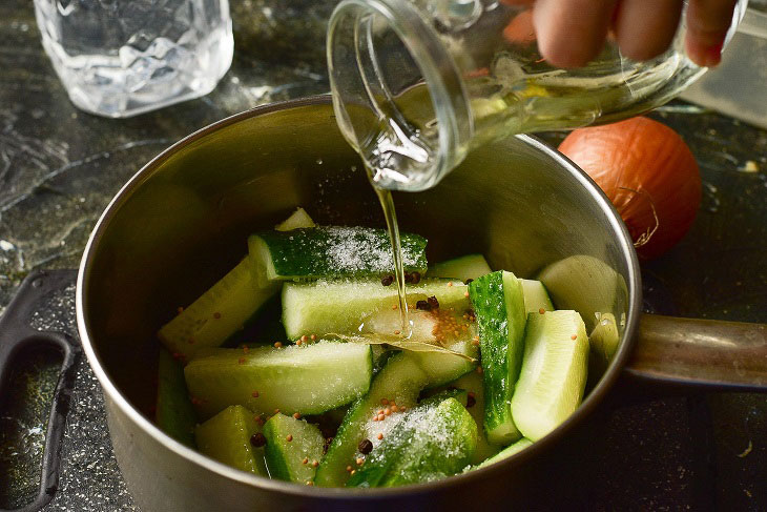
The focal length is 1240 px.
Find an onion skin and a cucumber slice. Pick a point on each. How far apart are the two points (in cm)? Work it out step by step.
Onion skin: pixel (642, 178), depth ≈ 53.3 cm
Cucumber slice: pixel (281, 377), depth ≈ 45.0 cm
Offset in the image plane ≈ 16.7 cm
Depth offset = 53.3 - 45.0 = 8.3 cm
Distance = √(offset in the image plane² + depth offset²) = √(16.7² + 8.3²) = 18.6 cm
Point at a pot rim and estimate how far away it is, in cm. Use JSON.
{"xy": [353, 494], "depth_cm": 35.4}
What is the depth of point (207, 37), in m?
0.64
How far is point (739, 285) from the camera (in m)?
0.54
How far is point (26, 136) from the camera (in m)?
0.61
